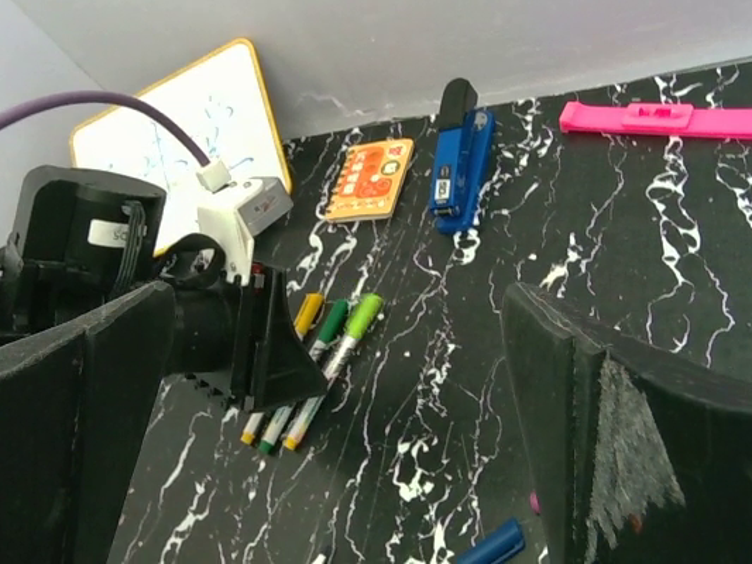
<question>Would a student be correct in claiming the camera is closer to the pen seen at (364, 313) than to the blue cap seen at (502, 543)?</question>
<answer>no</answer>
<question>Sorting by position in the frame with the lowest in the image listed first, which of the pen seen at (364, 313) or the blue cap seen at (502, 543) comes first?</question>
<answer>the blue cap</answer>
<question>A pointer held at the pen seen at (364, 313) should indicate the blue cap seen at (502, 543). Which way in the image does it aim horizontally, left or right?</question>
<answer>right</answer>
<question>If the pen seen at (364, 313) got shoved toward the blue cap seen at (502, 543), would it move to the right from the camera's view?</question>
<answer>yes</answer>
